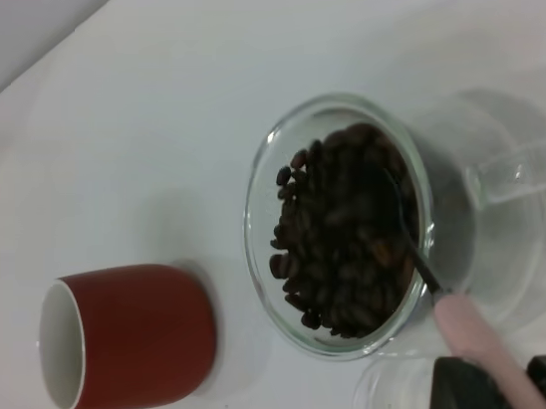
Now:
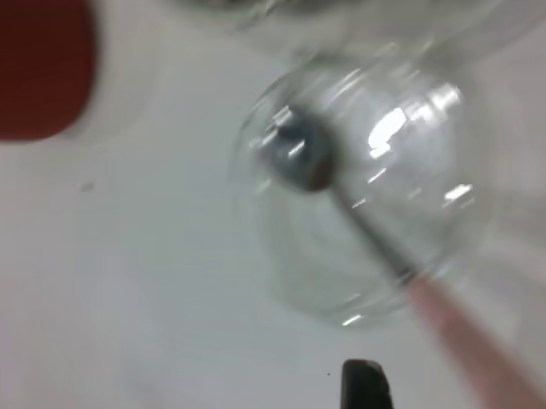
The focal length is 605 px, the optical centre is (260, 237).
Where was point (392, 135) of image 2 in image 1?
hidden
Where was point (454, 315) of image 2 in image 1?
out of view
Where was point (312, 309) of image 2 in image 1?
out of view
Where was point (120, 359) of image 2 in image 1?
out of view
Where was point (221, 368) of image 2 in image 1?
out of view
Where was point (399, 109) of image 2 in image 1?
hidden
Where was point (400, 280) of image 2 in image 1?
out of view
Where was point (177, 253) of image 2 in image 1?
out of view
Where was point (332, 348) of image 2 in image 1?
out of view
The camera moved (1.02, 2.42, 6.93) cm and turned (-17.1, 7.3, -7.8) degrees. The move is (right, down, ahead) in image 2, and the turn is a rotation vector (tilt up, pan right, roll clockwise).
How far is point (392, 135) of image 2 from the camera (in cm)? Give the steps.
Match in image 1: hidden, so can't triangulate
Depth ≈ 19.2 cm
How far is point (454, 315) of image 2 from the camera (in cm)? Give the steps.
Match in image 1: out of view, so can't triangulate
Depth ≈ 18.5 cm
